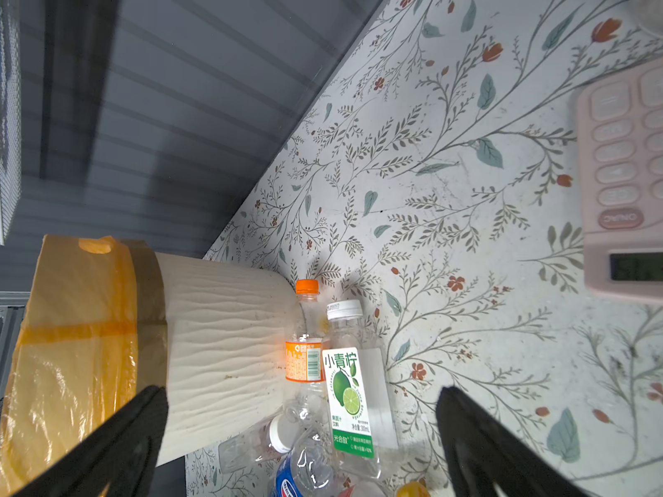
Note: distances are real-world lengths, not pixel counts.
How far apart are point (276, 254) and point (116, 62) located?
1.098ft

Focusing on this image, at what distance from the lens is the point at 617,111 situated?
201 mm

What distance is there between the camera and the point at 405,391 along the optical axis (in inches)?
11.66

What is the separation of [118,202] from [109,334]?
39.8 cm

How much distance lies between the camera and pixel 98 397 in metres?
0.21

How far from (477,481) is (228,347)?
27.9cm

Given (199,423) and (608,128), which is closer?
(608,128)

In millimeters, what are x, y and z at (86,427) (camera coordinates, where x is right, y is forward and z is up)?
(-196, 205, -134)

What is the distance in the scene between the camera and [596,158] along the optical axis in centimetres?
20.2

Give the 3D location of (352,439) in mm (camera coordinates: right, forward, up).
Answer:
(18, 283, -177)

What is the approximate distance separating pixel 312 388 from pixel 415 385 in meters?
0.15

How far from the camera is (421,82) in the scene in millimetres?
320

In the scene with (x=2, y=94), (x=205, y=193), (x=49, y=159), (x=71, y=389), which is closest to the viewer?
(x=71, y=389)

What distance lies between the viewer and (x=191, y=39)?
345 millimetres

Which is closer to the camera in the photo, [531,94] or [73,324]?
[73,324]

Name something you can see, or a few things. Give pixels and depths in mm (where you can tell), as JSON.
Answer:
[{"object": "pink calculator", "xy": [651, 172]}, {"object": "cream ribbed bin", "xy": [220, 336], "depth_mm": 305}]

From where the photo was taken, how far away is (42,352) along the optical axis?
0.624ft

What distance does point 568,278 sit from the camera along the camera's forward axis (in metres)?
0.22
